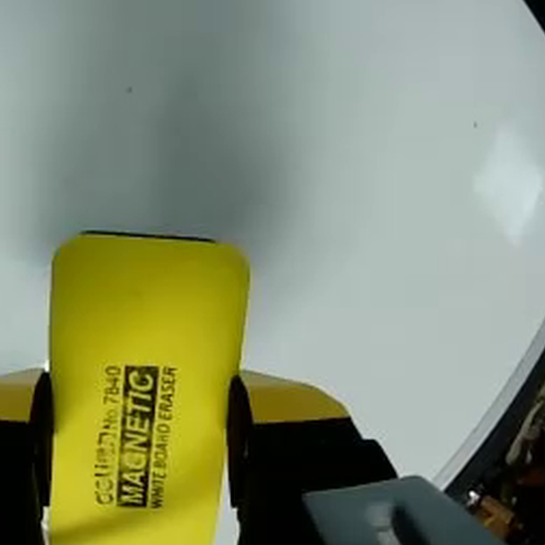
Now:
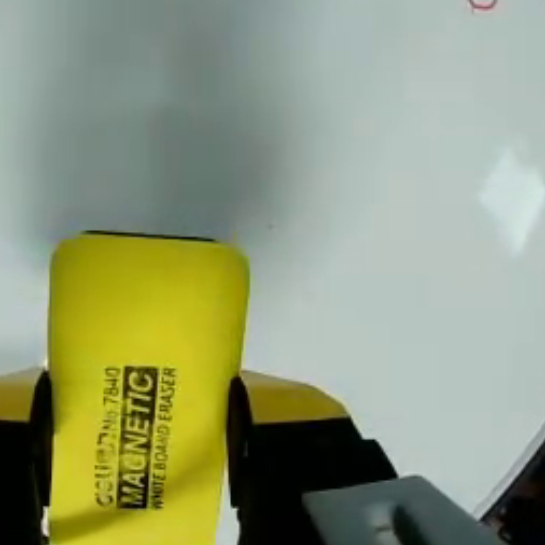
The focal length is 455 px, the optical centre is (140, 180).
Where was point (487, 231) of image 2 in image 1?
[398, 109]
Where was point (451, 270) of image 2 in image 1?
[354, 146]
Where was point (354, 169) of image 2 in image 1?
[218, 37]
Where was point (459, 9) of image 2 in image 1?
out of view
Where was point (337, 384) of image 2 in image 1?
hidden
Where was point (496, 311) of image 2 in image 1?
[427, 202]
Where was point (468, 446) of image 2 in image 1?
[422, 373]
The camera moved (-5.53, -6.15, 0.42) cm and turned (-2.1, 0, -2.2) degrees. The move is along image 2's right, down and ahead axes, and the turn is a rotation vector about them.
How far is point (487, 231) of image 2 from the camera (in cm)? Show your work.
Match in image 1: (398, 109)
Lens distortion: too large to triangulate
Depth by eye ≈ 18.1 cm
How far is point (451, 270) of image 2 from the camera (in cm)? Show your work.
Match in image 1: (354, 146)
Lens distortion: too large to triangulate
Depth by eye ≈ 17.9 cm
